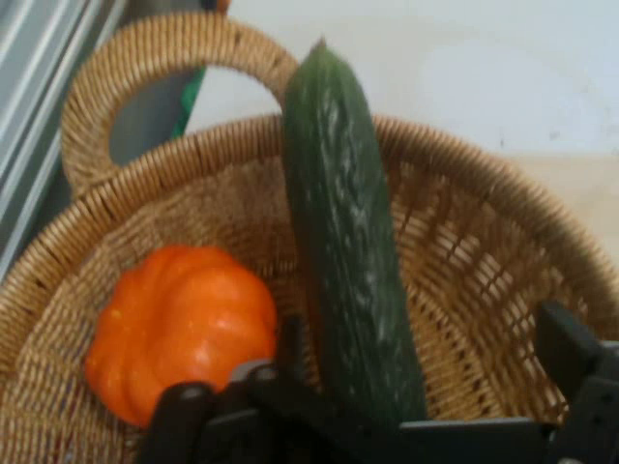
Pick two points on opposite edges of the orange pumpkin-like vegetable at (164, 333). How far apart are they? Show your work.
Actual size ≈ 7.5 cm
Endpoints: (87, 380), (259, 277)
Size in pixels = √((259 - 87)² + (380 - 277)²) = 200 px
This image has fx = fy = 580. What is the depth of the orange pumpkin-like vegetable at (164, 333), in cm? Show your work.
Depth = focal length · actual size / size in pixels = 580 · 7.5 / 200 = 21.8 cm
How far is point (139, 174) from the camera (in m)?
0.235
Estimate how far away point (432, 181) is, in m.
0.242
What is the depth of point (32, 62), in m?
0.404
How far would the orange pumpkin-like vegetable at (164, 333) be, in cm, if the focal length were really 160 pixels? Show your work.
Depth = focal length · actual size / size in pixels = 160 · 7.5 / 200 = 6.0 cm
